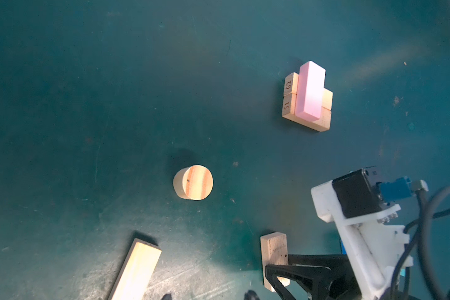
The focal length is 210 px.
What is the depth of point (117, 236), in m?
0.187
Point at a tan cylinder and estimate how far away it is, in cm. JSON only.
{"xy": [192, 181], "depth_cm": 18.5}
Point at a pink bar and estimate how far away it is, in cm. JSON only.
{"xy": [312, 74], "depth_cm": 25.2}
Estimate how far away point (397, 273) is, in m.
0.141
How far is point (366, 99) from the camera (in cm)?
34.6
